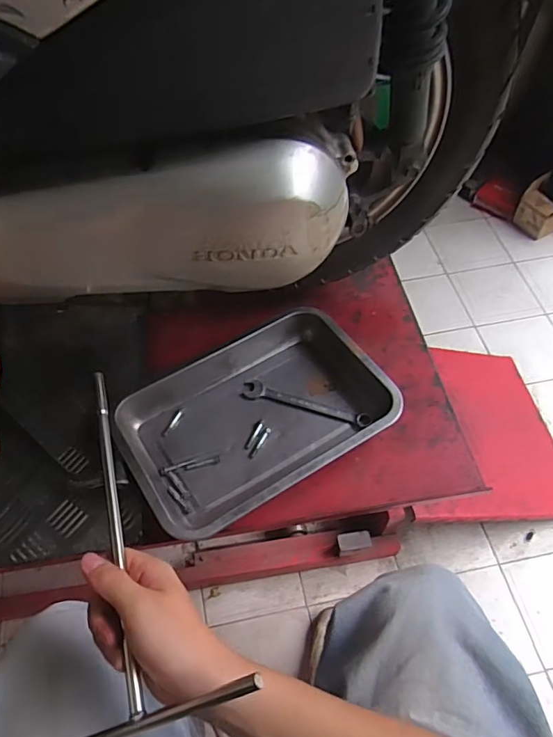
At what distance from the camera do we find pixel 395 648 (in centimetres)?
43.5

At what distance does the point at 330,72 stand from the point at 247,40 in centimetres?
5.8

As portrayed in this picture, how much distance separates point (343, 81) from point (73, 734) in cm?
54.7

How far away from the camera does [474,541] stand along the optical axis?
41.80 inches

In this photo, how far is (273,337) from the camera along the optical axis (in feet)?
2.29

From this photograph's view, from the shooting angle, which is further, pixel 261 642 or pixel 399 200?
pixel 261 642

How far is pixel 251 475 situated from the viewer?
0.59 meters

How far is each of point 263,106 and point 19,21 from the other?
0.17m

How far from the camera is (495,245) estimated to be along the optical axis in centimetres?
162.3

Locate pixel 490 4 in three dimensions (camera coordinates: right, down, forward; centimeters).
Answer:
(19.3, -32.5, 50.6)

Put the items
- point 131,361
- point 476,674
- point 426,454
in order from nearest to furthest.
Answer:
1. point 476,674
2. point 426,454
3. point 131,361

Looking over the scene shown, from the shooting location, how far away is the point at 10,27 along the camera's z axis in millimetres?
254

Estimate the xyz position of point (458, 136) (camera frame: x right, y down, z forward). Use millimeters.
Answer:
(192, -241, 575)

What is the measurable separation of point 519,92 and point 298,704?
169.8cm

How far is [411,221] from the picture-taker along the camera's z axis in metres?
0.65

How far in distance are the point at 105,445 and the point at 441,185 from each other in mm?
468

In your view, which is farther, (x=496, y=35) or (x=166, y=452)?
(x=166, y=452)

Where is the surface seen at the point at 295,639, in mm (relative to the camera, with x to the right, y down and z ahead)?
(36, 530, 947)

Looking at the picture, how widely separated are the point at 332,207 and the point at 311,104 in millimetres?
76

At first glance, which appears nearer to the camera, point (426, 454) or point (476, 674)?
point (476, 674)

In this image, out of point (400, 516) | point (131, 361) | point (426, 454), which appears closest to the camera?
point (426, 454)

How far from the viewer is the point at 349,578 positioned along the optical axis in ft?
3.33

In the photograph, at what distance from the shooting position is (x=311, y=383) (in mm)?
677
